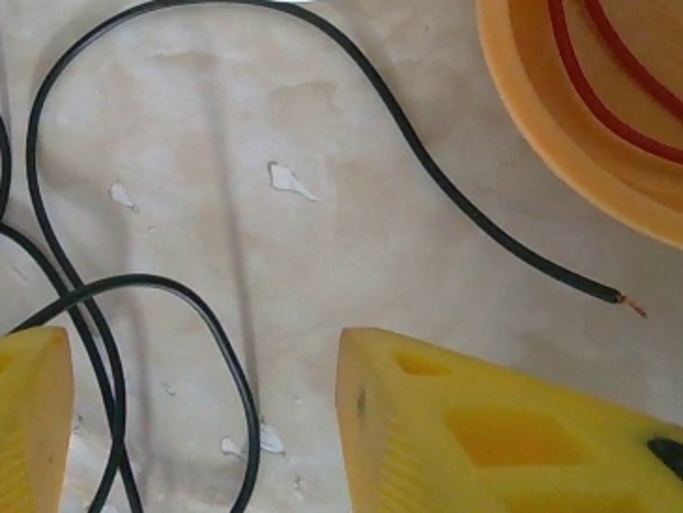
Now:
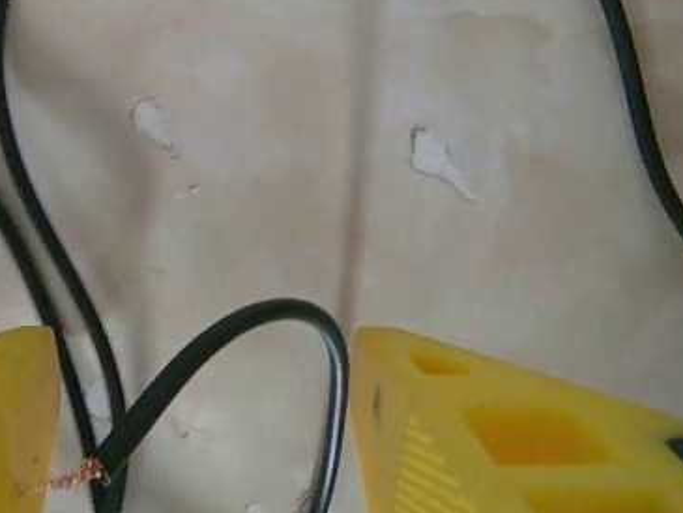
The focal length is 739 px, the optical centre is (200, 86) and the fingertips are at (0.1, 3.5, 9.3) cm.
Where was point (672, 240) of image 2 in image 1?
[448, 200]
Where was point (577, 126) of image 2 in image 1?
[368, 139]
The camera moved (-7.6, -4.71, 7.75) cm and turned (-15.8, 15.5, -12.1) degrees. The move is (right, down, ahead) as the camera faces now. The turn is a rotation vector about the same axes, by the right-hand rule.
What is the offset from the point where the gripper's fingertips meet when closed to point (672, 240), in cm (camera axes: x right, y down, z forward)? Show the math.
Match in image 1: (448, 200)
Lens distortion: small
Corrected for the turn = (448, 200) rotated by (15.8, -15.5, 12.1) degrees = (232, 21)
Disparity in x = 232 - 672 = -440 px
Pixels from centre = 232 - 200 = 32 px
Depth = (focal length * move right - pixels from centre * move ahead) / disparity = (739 * (-7.6) - 32 * 7.75) / (-440) = (-5616.4 - 248) / (-440) = -5864.4 / (-440) = 13.3 cm
Right of the camera = (x - centre x) * depth / focal length = (672 - 200) * 13.3 / 739 = 8.5 cm
Down from the camera = (y - centre y) * depth / focal length = (240 - 86) * 13.3 / 739 = 2.8 cm
From the fingertips = (right, down, depth) - fingertips = (8.5, 2.8, 13.3) - (0.1, 3.5, 9.3) = (8.4, -0.7, 4.0) cm
Between the fingers? no
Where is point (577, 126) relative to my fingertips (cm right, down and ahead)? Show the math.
Match in image 1: (368, 139)
Lens distortion: small
Corrected for the turn = (368, 139) rotated by (15.8, -15.5, 12.1) degrees = (173, -53)
Disparity in x = 173 - 577 = -404 px
Pixels from centre = 173 - 200 = -27 px
Depth = (focal length * move right - pixels from centre * move ahead) / disparity = (739 * (-7.6) - (-27) * 7.75) / (-404) = (-5616.4 - (-209.25)) / (-404) = -5407.15 / (-404) = 13.4 cm
Right of the camera = (x - centre x) * depth / focal length = (577 - 200) * 13.4 / 739 = 6.8 cm
Down from the camera = (y - centre y) * depth / focal length = (126 - 86) * 13.4 / 739 = 0.7 cm
From the fingertips = (right, down, depth) - fingertips = (6.8, 0.7, 13.4) - (0.1, 3.5, 9.3) = (6.7, -2.8, 4.1) cm
Between the fingers? no
